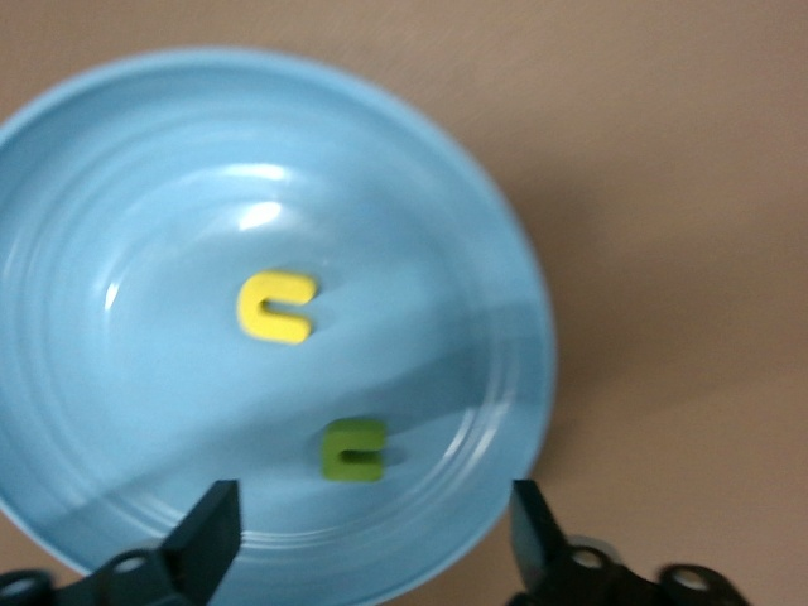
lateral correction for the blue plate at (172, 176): left
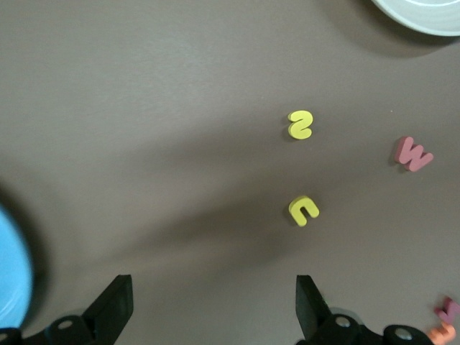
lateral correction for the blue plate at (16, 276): left
